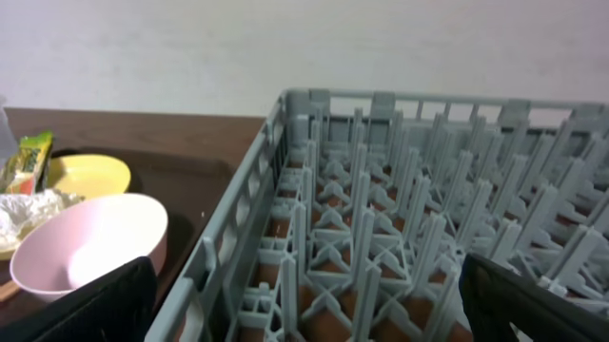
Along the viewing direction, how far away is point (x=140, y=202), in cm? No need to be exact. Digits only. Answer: 32
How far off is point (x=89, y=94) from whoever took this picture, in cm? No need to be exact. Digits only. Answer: 63
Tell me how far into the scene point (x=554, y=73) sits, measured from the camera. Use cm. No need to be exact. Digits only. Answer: 54
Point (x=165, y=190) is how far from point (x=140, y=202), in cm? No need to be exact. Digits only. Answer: 9
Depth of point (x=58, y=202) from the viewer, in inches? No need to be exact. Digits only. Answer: 14
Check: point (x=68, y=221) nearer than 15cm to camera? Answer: no
